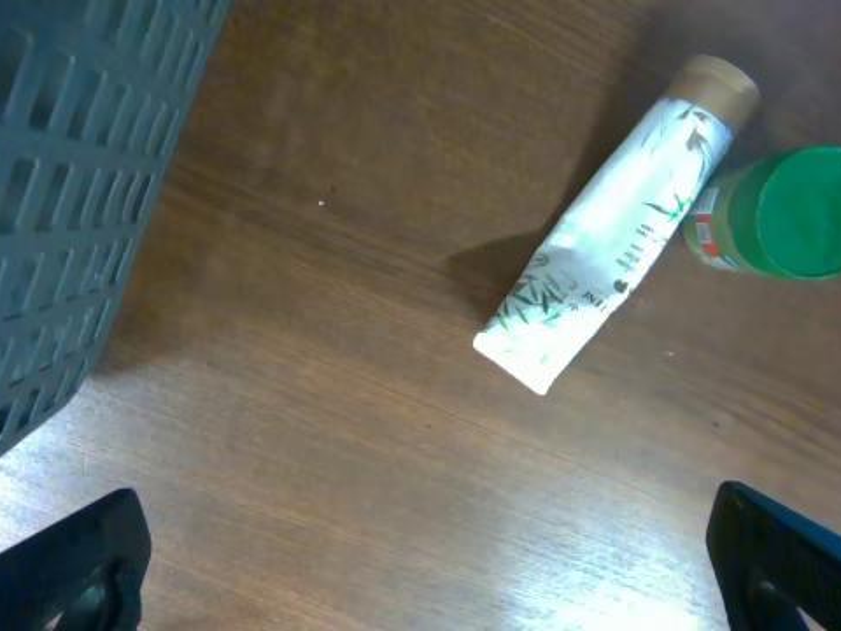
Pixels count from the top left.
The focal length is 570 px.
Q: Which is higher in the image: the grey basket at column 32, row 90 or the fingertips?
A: The grey basket at column 32, row 90.
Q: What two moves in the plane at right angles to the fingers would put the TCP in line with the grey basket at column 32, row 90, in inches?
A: 5 in left / 2 in up.
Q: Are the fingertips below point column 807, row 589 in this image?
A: No.
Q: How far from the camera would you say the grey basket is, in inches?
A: 7 in.
